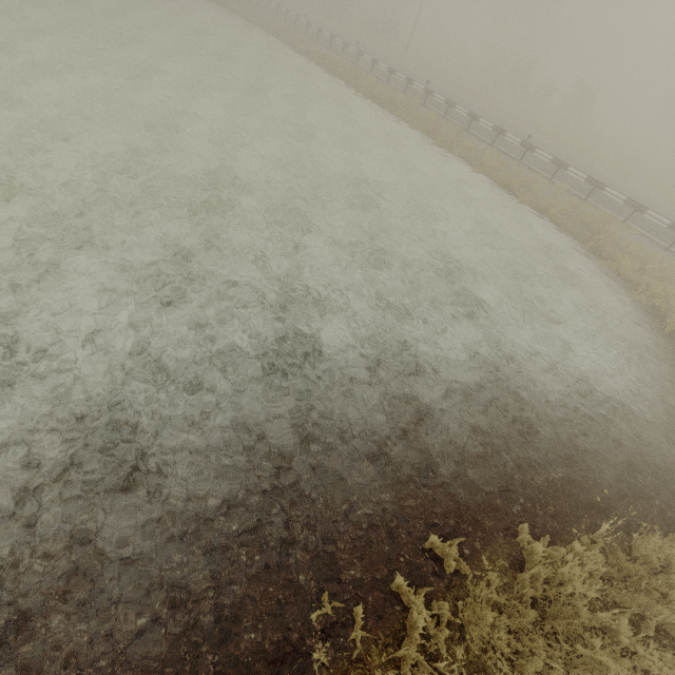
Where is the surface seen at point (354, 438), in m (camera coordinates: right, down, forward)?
(0.28, 1.62, 5.44)

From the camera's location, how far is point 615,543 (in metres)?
5.23

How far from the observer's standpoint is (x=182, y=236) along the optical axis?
8.09 m

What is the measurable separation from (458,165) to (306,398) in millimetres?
16019

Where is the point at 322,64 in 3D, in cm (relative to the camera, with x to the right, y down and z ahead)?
(-108, -1920, 2377)

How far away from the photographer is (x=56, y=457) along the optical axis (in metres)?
4.33

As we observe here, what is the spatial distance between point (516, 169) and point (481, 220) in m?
6.64

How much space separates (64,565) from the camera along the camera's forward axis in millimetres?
3637

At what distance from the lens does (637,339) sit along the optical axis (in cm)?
962

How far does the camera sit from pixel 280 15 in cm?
3297

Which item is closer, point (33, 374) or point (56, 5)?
point (33, 374)

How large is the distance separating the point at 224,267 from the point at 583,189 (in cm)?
1866

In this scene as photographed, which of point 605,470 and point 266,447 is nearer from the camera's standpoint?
point 266,447

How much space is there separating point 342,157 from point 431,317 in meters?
9.58

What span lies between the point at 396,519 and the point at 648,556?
3.93 meters

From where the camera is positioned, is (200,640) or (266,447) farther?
(266,447)

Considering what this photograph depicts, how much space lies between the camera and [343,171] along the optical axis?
13.2m

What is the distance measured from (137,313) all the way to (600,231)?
1662 cm

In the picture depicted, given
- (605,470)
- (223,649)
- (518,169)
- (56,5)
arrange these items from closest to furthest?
(223,649) < (605,470) < (518,169) < (56,5)

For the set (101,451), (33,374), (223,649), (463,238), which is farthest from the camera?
(463,238)

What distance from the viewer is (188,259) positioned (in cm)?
755
